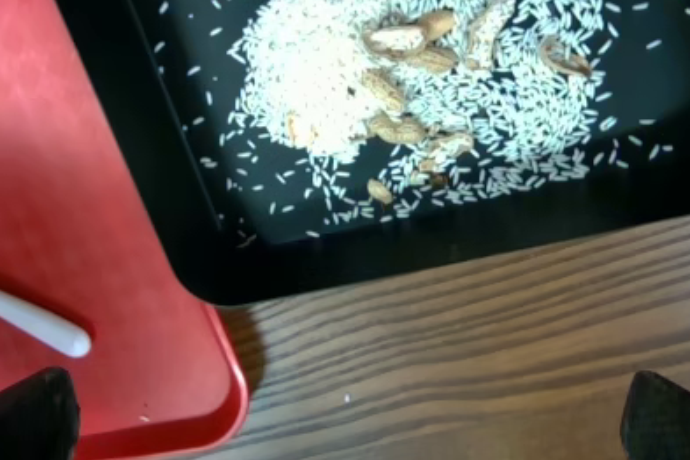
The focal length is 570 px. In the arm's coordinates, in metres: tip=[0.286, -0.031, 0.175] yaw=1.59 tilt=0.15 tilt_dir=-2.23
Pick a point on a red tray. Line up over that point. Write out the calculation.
Red tray: pixel (9, 183)
Where the gripper would land: (396, 138)
Offset right in the image ~ -0.208 m
Offset up in the image ~ -0.035 m
Image right, in the arm's axes = (cos(yaw), sin(yaw)) = (cos(1.59), sin(1.59)) = (-0.019, 1.000)
Image up, in the arm's axes = (-sin(yaw), cos(yaw)) = (-1.000, -0.019)
Move = offset right * image right + offset up * image up = -0.208 * (-0.019, 1.000) + (-0.035) * (-1.000, -0.019) = (0.039, -0.207) m
Target = tip + move = (0.286, -0.031) + (0.039, -0.207) = (0.325, -0.238) m
Distance to move = sqrt(0.039**2 + (-0.207)**2) = 0.211 m
Already lined up (within 0.02 m)? 0.211 >= 0.02, so no
